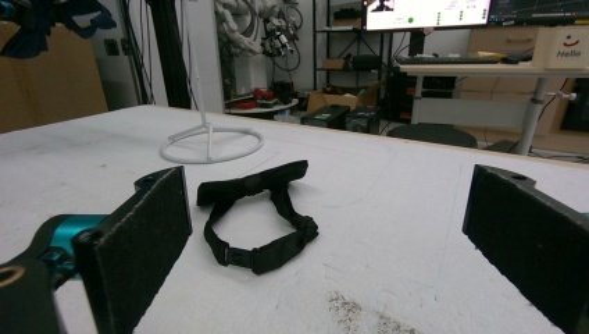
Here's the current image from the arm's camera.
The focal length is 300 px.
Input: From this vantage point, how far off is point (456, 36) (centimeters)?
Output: 246.2 centimeters
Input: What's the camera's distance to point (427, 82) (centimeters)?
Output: 236.4 centimeters
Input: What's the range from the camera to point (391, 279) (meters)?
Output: 0.180 meters
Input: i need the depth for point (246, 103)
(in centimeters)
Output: 310.4 centimeters
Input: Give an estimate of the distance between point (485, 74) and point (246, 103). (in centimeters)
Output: 229.7 centimeters
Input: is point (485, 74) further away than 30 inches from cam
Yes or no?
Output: yes
